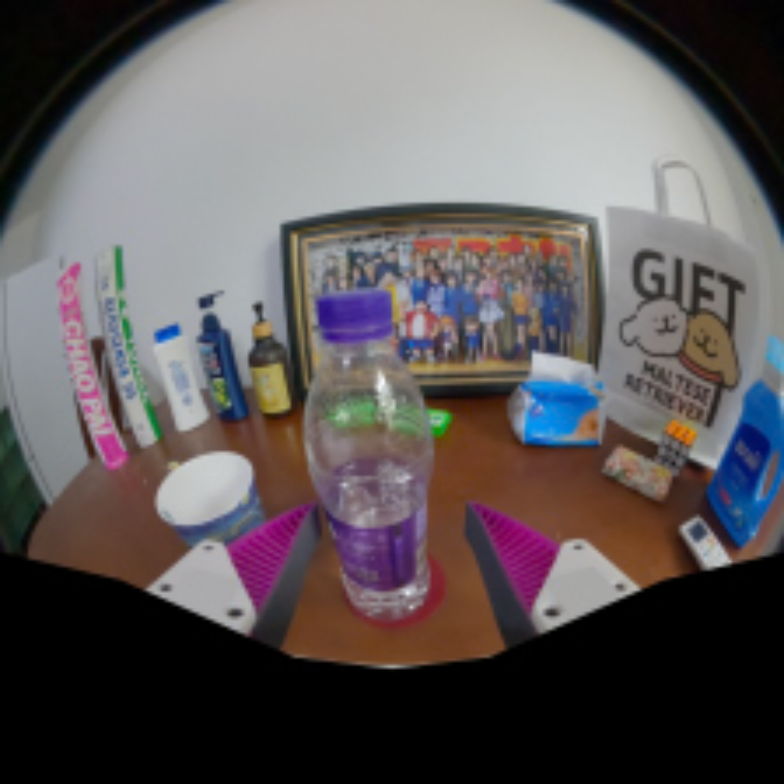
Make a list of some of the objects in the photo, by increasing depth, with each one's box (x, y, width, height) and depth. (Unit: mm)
red round coaster: [343, 556, 101, 70]; 233 mm
blue tissue pack: [511, 382, 91, 62]; 377 mm
blue detergent bottle: [196, 290, 52, 130]; 462 mm
amber pump bottle: [248, 301, 46, 115]; 481 mm
white bottle: [154, 326, 56, 104]; 490 mm
framed group photo: [280, 203, 322, 193]; 503 mm

